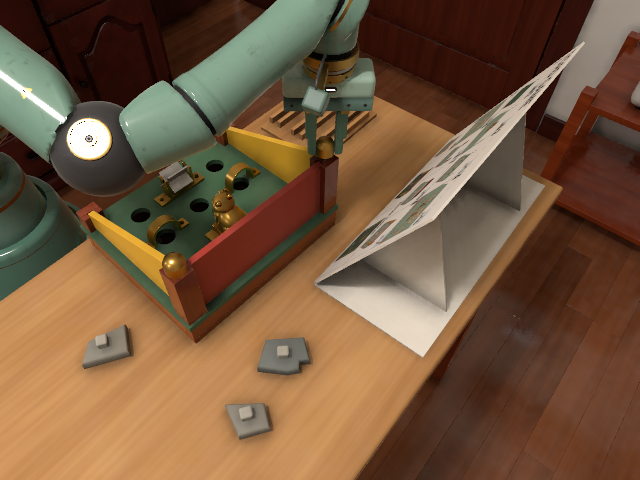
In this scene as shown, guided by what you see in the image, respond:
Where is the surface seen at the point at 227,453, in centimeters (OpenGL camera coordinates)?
(-11.3, -26.0, -62.8)

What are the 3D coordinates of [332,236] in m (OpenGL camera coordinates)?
(0.020, 0.006, -0.840)

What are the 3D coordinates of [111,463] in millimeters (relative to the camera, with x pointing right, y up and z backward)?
(-250, -268, -619)

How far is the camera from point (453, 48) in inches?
87.60

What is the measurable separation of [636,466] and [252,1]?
268.5 centimetres

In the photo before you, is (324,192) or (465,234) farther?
(465,234)

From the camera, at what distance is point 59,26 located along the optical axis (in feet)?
5.40

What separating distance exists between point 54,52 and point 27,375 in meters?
1.38

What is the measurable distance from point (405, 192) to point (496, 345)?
94.2 cm

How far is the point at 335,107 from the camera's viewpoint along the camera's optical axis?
0.64 meters

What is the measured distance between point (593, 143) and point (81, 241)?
183.7 centimetres

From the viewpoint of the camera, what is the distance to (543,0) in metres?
1.86

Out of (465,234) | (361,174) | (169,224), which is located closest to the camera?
(169,224)

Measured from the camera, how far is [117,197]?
193.7 centimetres

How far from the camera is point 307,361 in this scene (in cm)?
69.3

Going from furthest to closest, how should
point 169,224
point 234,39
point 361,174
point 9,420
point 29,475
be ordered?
point 361,174 → point 169,224 → point 9,420 → point 29,475 → point 234,39

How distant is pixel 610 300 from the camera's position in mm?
1692

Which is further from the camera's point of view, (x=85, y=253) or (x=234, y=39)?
(x=85, y=253)

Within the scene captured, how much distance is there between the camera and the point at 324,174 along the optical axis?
0.73 metres

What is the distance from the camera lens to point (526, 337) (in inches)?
63.10

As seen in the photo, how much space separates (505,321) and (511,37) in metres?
1.14

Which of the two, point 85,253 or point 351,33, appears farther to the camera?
point 85,253

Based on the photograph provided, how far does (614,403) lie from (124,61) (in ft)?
6.49
